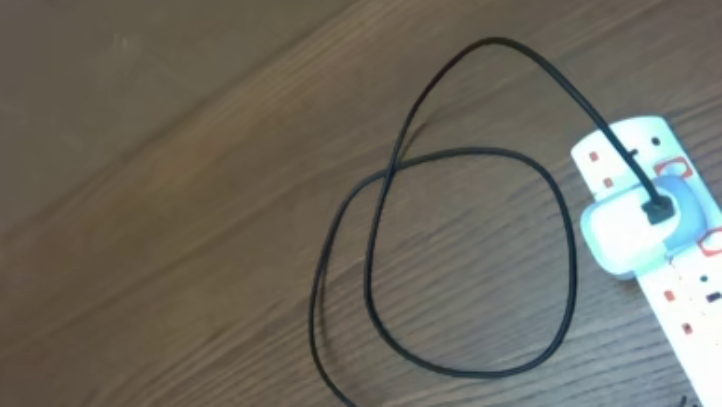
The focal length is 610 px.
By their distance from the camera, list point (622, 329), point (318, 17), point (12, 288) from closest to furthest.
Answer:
1. point (622, 329)
2. point (318, 17)
3. point (12, 288)

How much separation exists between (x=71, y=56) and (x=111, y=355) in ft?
1.018

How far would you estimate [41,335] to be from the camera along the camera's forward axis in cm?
72.0

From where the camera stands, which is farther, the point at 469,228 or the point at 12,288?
the point at 12,288

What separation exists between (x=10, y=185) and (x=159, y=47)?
0.288 metres

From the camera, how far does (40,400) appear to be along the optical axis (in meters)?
0.688

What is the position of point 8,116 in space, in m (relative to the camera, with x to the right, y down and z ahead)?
(-0.368, -0.090, 0.643)

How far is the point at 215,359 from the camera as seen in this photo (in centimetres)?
57.8

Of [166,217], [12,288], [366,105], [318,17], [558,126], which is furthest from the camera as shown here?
[12,288]

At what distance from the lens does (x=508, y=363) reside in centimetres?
44.0

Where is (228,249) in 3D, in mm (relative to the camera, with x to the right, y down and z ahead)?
(-132, 46, 610)

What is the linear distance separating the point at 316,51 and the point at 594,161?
31.7 centimetres

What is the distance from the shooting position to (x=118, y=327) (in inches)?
25.85

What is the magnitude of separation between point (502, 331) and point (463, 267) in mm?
60

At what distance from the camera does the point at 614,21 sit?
0.476 metres

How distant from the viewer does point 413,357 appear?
1.568ft

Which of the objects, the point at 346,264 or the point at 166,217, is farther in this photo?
the point at 166,217

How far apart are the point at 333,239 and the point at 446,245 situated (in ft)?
0.365

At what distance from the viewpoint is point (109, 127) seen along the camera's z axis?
2.269ft

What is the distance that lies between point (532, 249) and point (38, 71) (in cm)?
49.6

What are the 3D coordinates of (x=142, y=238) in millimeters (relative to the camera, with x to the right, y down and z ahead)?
(-243, 39, 679)

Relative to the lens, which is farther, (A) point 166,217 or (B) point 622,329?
(A) point 166,217

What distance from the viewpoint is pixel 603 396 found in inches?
15.81
